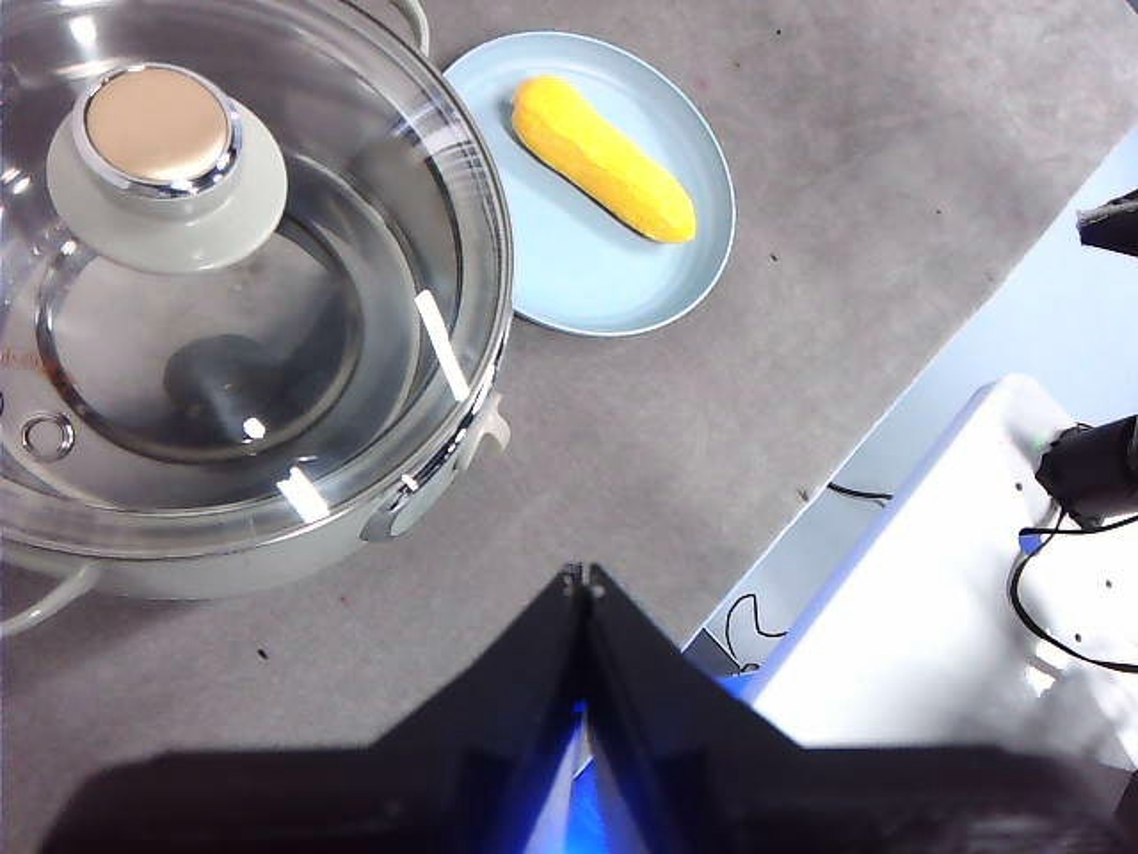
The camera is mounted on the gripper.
Guess how far the lid seen at column 232, row 287 is from the lens. Answer in a sentence.
=> The distance between the lens and the lid seen at column 232, row 287 is 0.361 metres.
Could you tell me how long the corn seen at column 601, row 159 is in the real world? Answer in a sentence.
=> The longest visible dimension of the corn seen at column 601, row 159 is 0.134 metres.
How far back from the lens is the plate seen at column 569, row 267? Answer in a sentence.
=> The range from the camera to the plate seen at column 569, row 267 is 0.483 metres.
What's the grasp width for the corn seen at column 601, row 159? Answer in a sentence.
=> A grasp on the corn seen at column 601, row 159 requires a jaw opening of about 0.042 metres.
